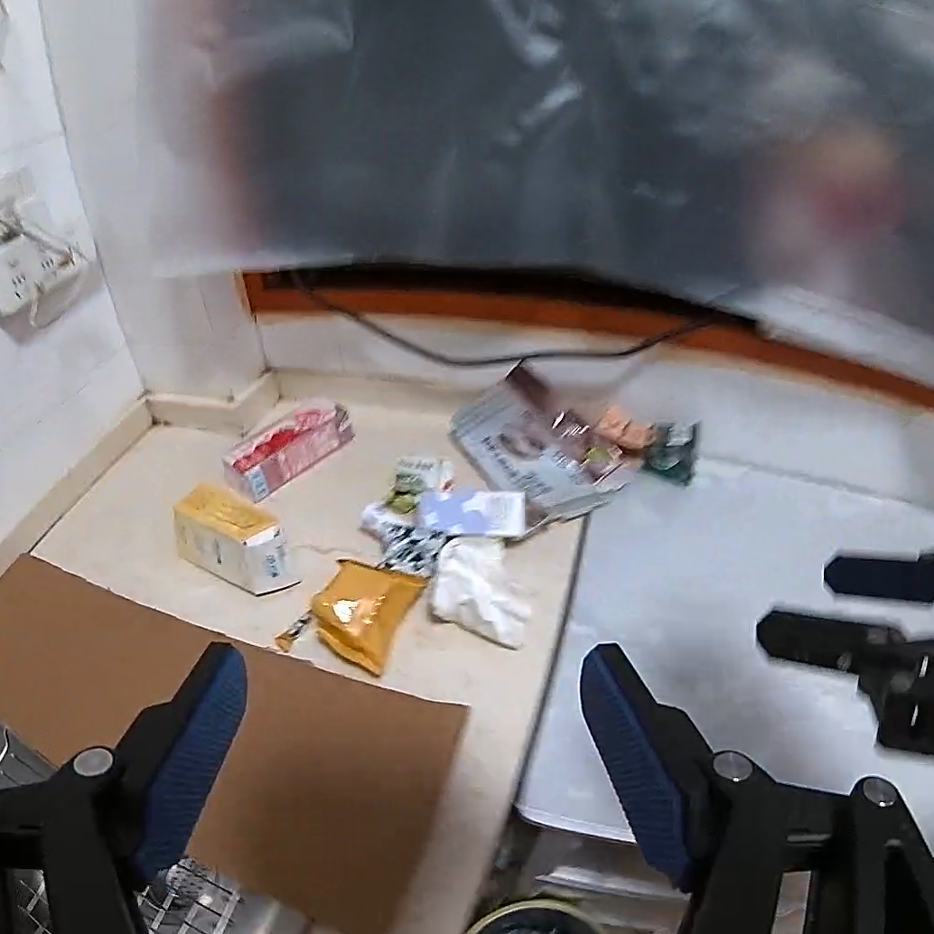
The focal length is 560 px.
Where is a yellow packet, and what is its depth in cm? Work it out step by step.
Pixel: (363, 612)
Edge pixels: (337, 655), (381, 567)
Size in pixels = sqrt((381 - 337)^2 + (655 - 567)^2) = 98 px
Real size ≈ 6.8 cm
Distance from the camera = focal length * real size / size in pixels = 560 * 6.8 / 98 = 38.9 cm
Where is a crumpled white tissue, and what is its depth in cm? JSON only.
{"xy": [478, 593], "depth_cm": 37.6}
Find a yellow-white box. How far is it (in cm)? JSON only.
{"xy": [232, 537], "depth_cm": 41.6}
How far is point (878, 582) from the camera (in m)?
0.151
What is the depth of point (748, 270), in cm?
34.2
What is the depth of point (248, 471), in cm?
50.5
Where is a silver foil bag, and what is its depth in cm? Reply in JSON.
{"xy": [537, 455], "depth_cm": 51.3}
